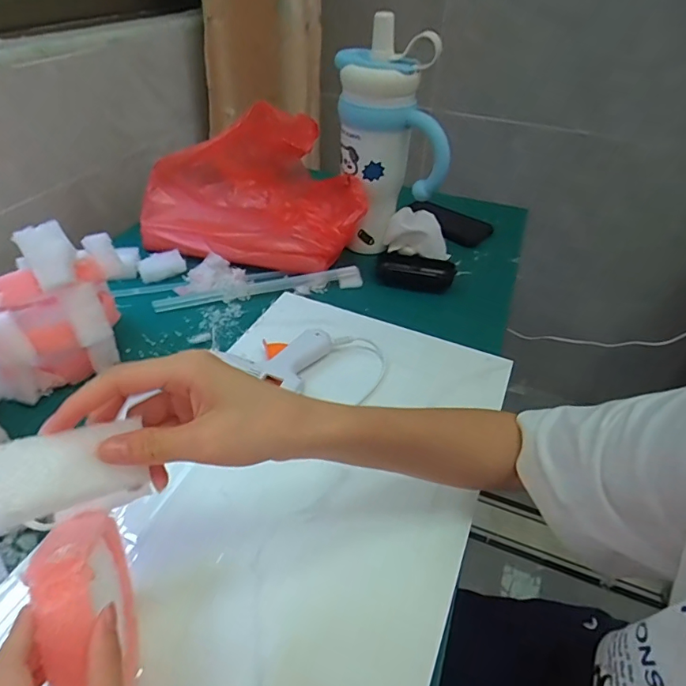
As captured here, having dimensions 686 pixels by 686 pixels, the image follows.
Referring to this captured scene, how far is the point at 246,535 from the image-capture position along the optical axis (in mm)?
374

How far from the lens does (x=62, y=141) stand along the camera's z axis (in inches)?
29.29

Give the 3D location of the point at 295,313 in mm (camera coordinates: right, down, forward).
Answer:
(-59, -37, 601)

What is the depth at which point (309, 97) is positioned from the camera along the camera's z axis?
106.1 cm

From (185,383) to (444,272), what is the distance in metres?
0.505

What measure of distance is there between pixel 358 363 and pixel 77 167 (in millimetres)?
593

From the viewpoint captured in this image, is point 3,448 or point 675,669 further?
point 675,669

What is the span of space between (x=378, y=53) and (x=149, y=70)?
1.612 feet

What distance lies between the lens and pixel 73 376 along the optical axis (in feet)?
1.640

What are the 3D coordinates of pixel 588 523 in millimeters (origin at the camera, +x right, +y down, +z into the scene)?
(156, 115, 306)

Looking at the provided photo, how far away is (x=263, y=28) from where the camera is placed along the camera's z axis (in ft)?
3.022

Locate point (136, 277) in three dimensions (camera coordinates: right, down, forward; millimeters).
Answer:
(-281, -90, 654)

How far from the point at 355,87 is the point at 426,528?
0.501 m

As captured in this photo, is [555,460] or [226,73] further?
[226,73]

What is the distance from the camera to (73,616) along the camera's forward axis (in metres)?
0.241

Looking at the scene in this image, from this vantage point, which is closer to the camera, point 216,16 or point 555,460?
point 555,460

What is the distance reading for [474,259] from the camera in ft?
2.439

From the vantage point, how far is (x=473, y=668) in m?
0.439

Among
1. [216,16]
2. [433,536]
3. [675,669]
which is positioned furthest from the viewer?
[216,16]

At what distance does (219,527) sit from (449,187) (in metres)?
1.305

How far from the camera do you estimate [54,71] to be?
0.692 m

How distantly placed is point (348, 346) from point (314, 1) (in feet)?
2.574

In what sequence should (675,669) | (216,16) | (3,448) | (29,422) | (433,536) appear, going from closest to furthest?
(3,448)
(675,669)
(433,536)
(29,422)
(216,16)
